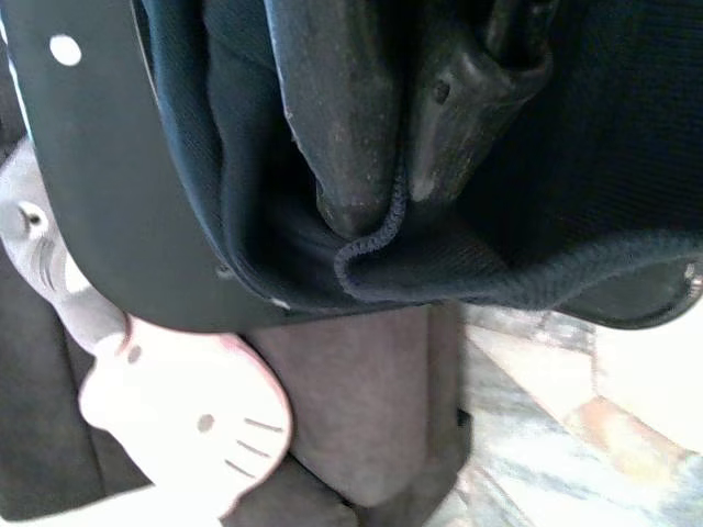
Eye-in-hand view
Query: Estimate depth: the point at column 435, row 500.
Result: ~92.9 cm
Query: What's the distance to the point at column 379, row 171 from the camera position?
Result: ~6.7 cm
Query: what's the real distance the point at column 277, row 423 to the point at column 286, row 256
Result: ~68.6 cm
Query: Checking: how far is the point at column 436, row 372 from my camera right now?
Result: ~83.8 cm
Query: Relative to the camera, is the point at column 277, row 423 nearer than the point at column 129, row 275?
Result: nope
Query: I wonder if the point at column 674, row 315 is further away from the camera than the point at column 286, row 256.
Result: yep
